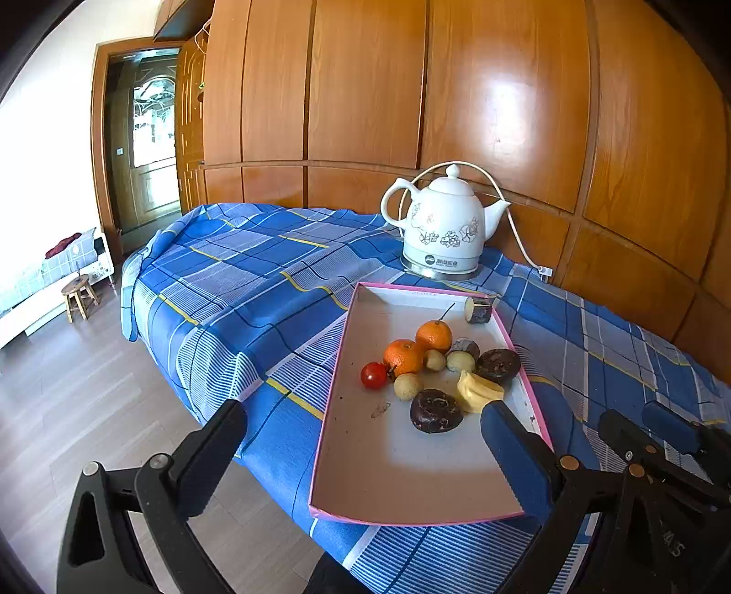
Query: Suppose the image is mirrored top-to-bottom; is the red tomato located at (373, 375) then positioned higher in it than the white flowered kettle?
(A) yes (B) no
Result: A
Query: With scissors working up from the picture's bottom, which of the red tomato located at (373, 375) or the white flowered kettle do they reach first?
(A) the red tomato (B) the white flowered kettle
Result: A
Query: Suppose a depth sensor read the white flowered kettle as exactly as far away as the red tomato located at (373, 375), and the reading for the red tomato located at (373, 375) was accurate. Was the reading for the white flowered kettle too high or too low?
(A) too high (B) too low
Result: B
